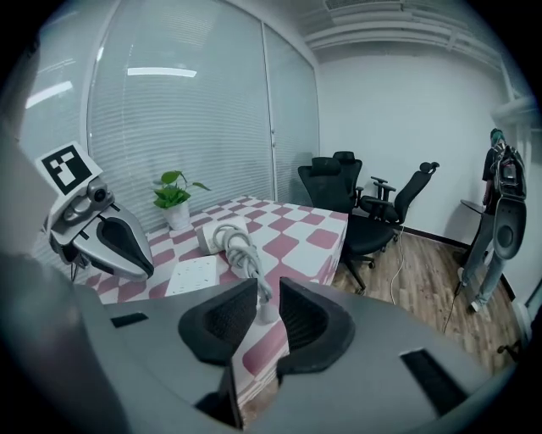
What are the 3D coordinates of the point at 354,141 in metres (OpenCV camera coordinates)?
(1.183, -1.040, 1.506)

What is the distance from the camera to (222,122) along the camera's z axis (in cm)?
60.7

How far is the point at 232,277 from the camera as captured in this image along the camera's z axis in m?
0.226

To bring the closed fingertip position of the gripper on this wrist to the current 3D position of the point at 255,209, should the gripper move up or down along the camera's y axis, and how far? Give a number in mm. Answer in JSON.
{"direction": "up", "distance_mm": 73}

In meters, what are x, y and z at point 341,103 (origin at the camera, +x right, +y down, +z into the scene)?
(1.008, -1.600, 1.366)

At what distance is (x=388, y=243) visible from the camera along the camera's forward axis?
130.2 cm

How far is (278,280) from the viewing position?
213 millimetres

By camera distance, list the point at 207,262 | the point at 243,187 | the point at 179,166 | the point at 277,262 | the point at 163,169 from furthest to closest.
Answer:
the point at 243,187
the point at 179,166
the point at 163,169
the point at 277,262
the point at 207,262

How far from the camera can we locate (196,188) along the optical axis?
1.968 feet

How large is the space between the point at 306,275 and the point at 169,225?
22.03 inches

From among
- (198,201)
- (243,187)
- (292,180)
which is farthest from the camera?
(292,180)

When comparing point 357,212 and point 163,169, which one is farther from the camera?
point 357,212

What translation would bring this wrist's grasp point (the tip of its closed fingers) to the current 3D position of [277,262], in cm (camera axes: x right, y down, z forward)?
(1.8, 4.7, 15.1)

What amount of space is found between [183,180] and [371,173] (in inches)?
84.84

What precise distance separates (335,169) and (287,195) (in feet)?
1.810

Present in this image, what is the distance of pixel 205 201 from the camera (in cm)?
65.2

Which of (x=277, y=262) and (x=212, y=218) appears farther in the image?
(x=212, y=218)

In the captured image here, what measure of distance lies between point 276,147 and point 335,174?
65.3 centimetres

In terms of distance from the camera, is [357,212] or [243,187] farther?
[357,212]

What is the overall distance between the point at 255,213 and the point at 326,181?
36.73 inches

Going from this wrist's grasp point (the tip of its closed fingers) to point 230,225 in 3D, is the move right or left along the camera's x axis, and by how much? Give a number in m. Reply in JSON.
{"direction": "left", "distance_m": 0.083}

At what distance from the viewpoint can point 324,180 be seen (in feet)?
3.819

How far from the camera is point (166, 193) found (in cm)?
37.8

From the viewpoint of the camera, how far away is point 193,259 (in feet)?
0.756

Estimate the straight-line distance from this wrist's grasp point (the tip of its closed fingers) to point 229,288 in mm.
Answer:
37

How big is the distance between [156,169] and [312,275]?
694mm

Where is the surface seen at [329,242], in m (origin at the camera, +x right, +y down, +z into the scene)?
(0.145, 0.070, 0.301)
